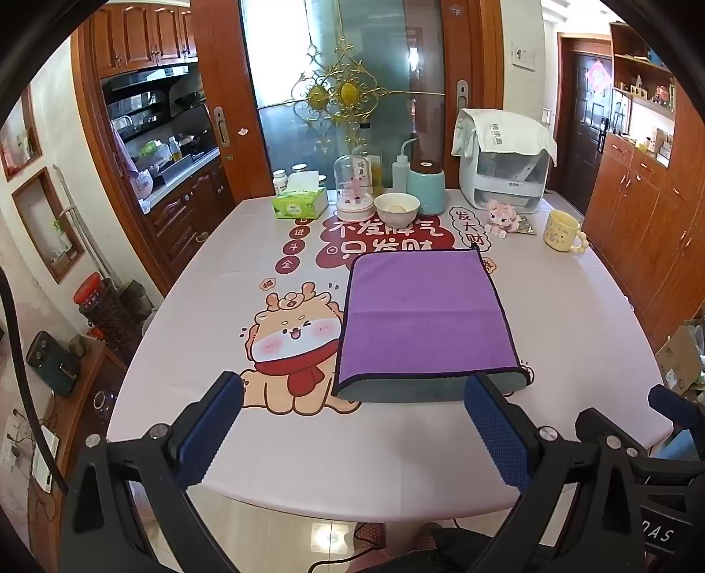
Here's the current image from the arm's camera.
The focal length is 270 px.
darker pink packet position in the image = Darker pink packet not found
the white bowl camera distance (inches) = 25.8
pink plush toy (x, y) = column 501, row 217
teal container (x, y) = column 426, row 185
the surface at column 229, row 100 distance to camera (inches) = 25.9
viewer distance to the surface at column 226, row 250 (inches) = 26.6
